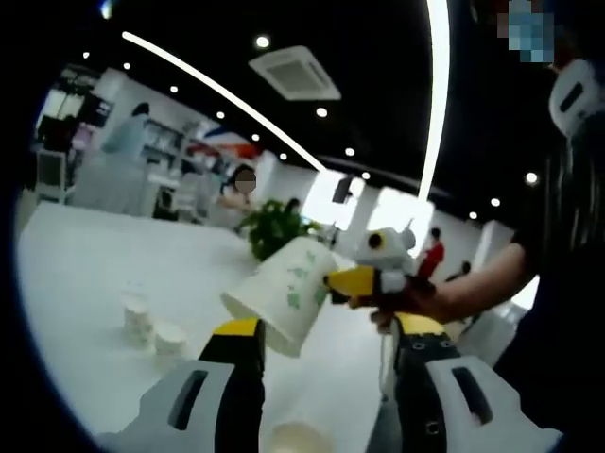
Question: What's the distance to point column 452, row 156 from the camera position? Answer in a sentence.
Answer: The distance from the camera to point column 452, row 156 comes out to 285.4 centimeters.

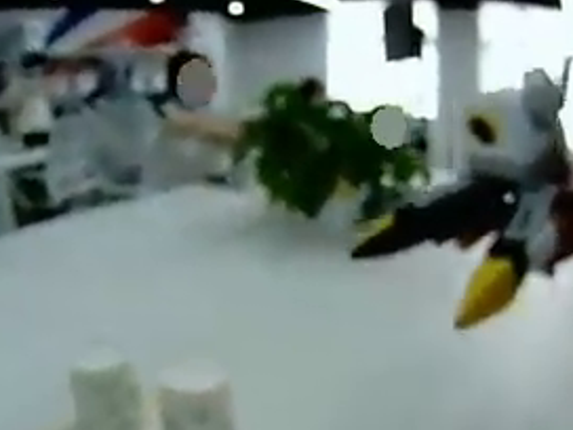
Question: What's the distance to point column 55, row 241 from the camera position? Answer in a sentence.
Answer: The distance from the camera to point column 55, row 241 comes out to 89.0 centimeters.

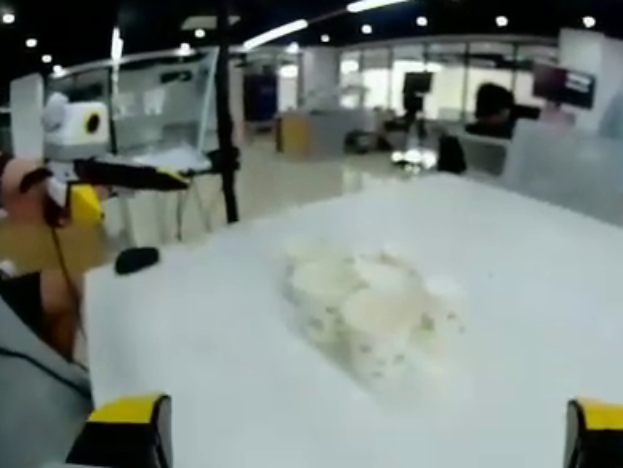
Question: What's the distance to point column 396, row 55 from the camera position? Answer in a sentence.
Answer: The distance from the camera to point column 396, row 55 comes out to 515.8 centimeters.

